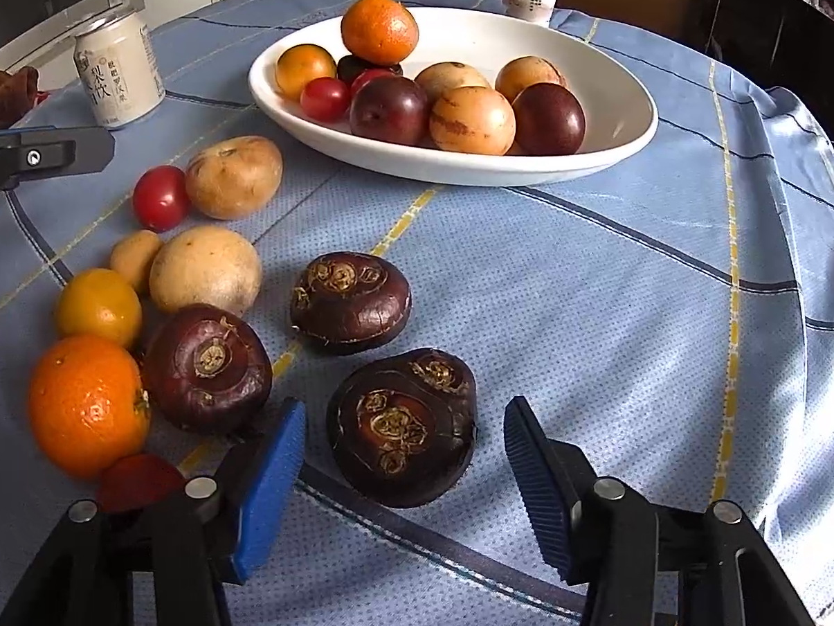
If the robot picked up the red tomato seen at (160, 201), it would carry it to the white bowl seen at (621, 114) by moving it to the right in the frame.
If the dark brown fruit seen at (403, 414) were picked up and set down at the white bowl seen at (621, 114), it would have traveled across the image to the right.
the depth move for the dark brown fruit seen at (403, 414) to reach the red tomato seen at (160, 201), relative to the camera, is farther
toward the dark brown fruit seen at (403, 414), the camera-relative depth direction for the white bowl seen at (621, 114): closer
In image terms, the vertical direction the white bowl seen at (621, 114) must move to reach the dark brown fruit seen at (403, 414) is down.
The answer for where the red tomato seen at (160, 201) is vertically in the image relative to the dark brown fruit seen at (403, 414) is up.
